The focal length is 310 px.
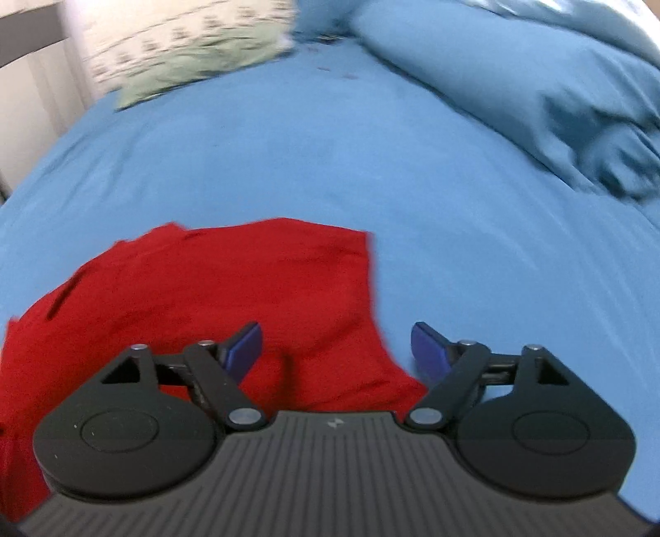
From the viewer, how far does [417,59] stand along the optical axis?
1.447 ft

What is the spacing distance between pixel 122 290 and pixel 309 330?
0.202 meters

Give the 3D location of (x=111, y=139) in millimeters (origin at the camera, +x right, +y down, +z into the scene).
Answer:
(-622, -342, 643)

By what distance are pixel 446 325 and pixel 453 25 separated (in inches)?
19.11

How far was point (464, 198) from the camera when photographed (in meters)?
0.291

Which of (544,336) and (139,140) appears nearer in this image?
(544,336)

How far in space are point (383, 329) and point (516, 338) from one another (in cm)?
9.9

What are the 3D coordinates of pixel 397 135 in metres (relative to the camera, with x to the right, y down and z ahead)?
(0.089, -0.176, 0.395)

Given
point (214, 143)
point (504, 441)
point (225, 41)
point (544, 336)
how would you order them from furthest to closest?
point (225, 41)
point (214, 143)
point (544, 336)
point (504, 441)

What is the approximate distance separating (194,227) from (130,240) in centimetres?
9.4

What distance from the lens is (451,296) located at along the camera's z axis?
0.723 feet

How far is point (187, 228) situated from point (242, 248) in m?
0.093

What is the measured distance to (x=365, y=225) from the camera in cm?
28.6

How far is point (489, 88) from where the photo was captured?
31.0cm

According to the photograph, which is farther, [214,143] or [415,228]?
[214,143]

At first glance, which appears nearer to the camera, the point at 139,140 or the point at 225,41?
the point at 139,140

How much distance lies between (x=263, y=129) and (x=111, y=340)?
0.407 meters

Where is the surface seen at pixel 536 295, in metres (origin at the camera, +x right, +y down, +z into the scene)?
(0.162, 0.026, 0.206)

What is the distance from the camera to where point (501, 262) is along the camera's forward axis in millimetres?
233

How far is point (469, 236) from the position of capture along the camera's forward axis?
25.7 cm

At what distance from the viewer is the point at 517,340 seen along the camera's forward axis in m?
0.185

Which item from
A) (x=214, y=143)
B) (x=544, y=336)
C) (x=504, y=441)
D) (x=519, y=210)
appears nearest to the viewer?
(x=504, y=441)

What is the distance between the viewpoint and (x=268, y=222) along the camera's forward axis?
0.982ft
